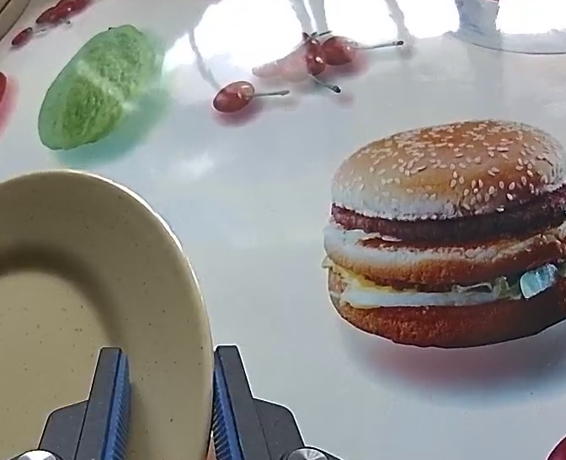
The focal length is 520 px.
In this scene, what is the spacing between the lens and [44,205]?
0.484 ft

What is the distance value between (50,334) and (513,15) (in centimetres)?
22.5

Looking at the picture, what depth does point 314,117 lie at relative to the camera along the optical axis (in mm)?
207

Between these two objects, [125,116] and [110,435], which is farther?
[125,116]

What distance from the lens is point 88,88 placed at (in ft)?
0.86

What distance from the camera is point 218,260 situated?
187mm

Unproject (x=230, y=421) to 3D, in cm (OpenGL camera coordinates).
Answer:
(-0.9, -3.6, -9.2)

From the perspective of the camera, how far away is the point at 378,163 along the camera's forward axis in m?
0.19

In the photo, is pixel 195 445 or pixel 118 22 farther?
pixel 118 22

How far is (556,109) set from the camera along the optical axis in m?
0.18

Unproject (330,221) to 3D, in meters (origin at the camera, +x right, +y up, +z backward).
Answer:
(0.017, 0.003, -0.182)

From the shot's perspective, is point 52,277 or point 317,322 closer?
point 52,277

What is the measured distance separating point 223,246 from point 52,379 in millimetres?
81

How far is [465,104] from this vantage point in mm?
190

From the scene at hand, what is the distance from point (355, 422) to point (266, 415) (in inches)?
2.45

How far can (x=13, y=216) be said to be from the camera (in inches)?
5.95

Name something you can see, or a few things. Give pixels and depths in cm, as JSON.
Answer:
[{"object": "cream speckled plate", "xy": [12, 313], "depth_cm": 14.5}]
